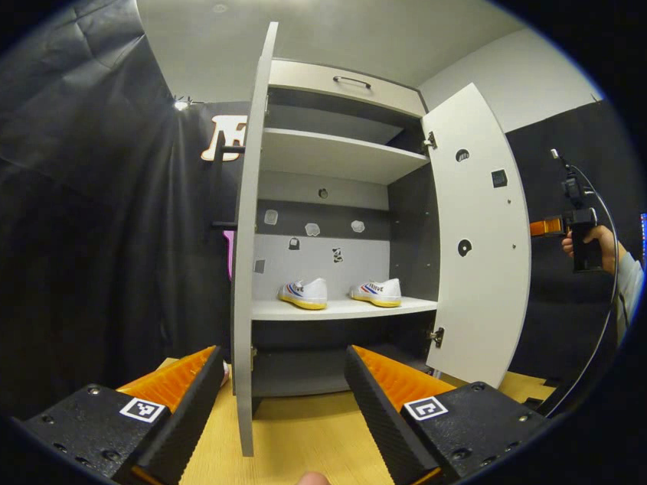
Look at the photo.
Between the cabinet at <338, 193> and the surface at <92, 287>, the one that lies farther from the camera is the cabinet at <338, 193>.
In this image, the depth of the surface at <354, 356> is roughly 13.8 centimetres.
From the camera's viewpoint, the farther of the surface at <453, 187> and the surface at <335, 229> is the surface at <335, 229>.
Seen from the camera, the surface at <190, 261> lies at a depth of 86.5 centimetres.
Along the camera's viewing axis, the surface at <172, 333> is 82.3 centimetres out.
Looking through the camera, the surface at <316, 375> is about 50.7 centimetres away.
